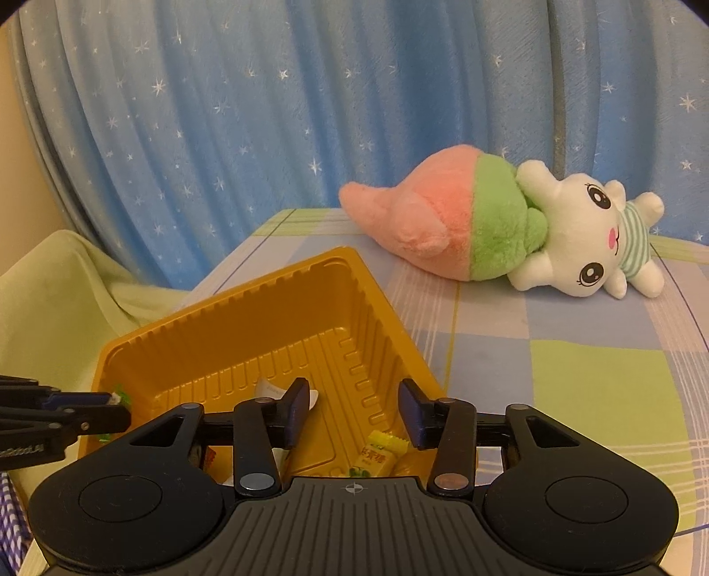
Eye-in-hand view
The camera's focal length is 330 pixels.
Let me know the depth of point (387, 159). ~20.5 in
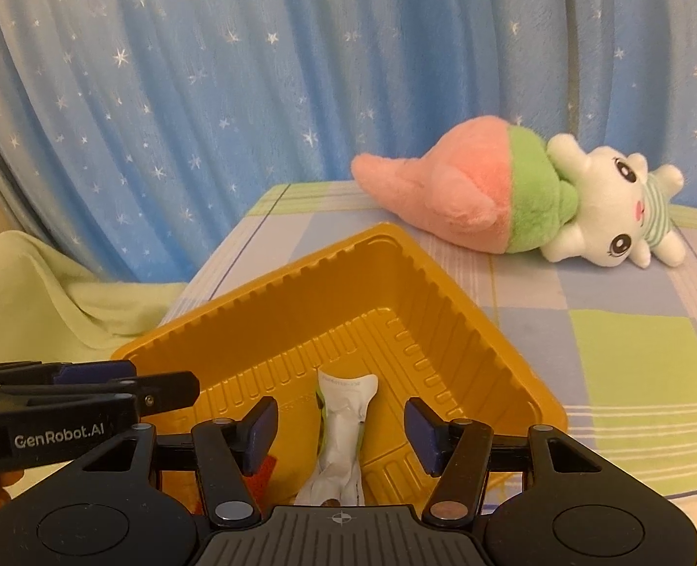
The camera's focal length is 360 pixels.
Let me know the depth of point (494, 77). ~17.7 in
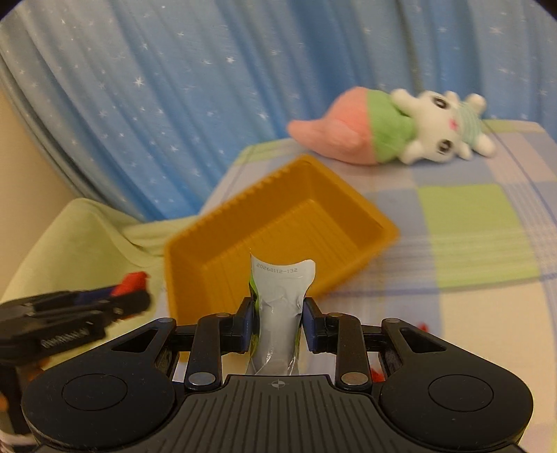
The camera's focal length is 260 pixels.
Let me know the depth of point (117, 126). ~31.0 in
